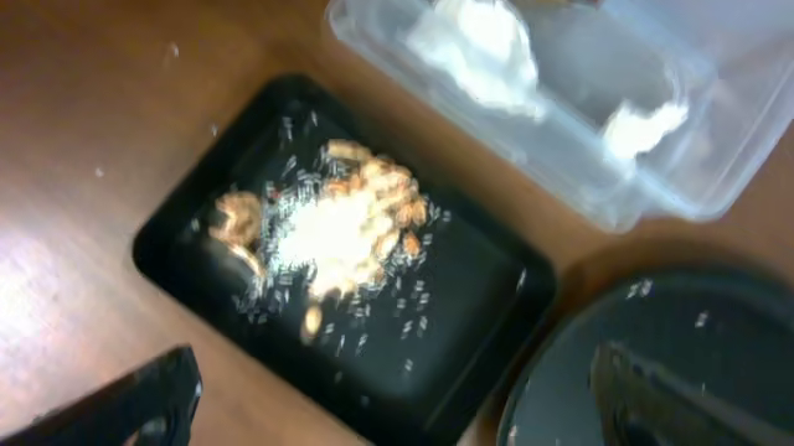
The end effector points straight at the black tray located at column 403, row 388 after shifting 1 cm to the right and 19 cm down.
